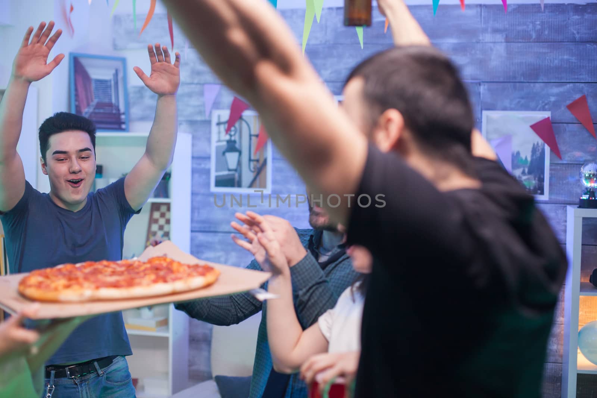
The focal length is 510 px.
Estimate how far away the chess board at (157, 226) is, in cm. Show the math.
Opposite edges: (154, 201), (153, 244)
True size ≈ 29.5 cm
Size in the image = √((154 - 153)² + (244 - 201)²) = 43 px
Distance = focal length · true size / size in the image = 510 · 29.5 / 43 = 349.9 cm
